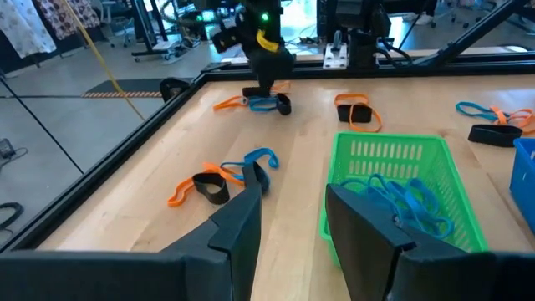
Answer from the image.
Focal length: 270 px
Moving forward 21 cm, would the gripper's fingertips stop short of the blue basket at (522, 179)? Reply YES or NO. NO
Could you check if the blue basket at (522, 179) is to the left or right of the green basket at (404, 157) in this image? right
